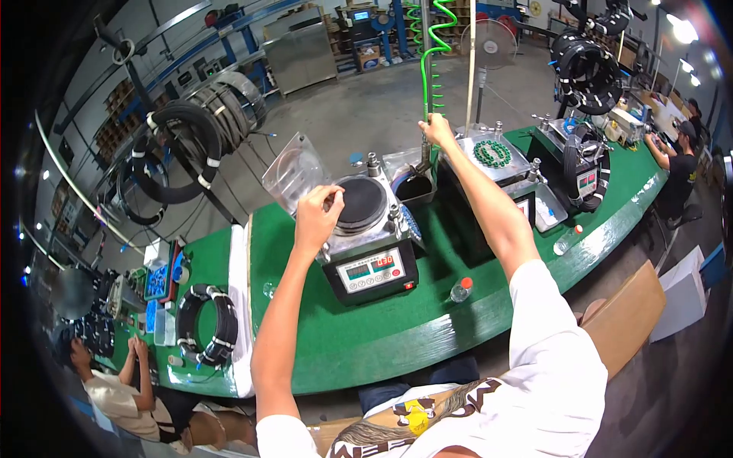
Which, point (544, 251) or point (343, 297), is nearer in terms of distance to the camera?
point (343, 297)

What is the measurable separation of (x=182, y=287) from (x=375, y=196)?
3.530 feet

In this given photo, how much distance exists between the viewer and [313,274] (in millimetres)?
715

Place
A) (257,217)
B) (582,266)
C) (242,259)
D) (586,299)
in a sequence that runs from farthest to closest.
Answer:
(586,299) > (257,217) > (242,259) > (582,266)

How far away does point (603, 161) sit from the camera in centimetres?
55.2

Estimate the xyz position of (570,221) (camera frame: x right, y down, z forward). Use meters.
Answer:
(0.710, 0.028, 0.673)

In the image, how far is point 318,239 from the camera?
0.414 m

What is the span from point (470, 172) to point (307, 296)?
57.8cm

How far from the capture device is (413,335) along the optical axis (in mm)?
574

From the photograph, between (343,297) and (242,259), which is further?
(242,259)

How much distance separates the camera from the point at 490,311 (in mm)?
574

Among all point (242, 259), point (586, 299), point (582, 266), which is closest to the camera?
point (582, 266)

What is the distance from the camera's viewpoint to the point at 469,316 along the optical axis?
0.571m

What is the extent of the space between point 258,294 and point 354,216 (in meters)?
0.499

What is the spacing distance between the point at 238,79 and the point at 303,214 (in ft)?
2.111

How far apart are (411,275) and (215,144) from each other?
2.348 feet

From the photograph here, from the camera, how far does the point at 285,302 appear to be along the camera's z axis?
351mm

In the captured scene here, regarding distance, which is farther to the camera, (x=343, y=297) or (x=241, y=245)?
(x=241, y=245)

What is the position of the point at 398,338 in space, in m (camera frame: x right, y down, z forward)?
(0.043, 0.341, 0.573)

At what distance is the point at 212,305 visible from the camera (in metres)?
0.702

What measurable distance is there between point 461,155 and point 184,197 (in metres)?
0.929

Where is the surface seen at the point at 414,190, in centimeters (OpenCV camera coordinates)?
(10.5, -7.6, 76.0)

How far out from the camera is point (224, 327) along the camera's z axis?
0.585 metres
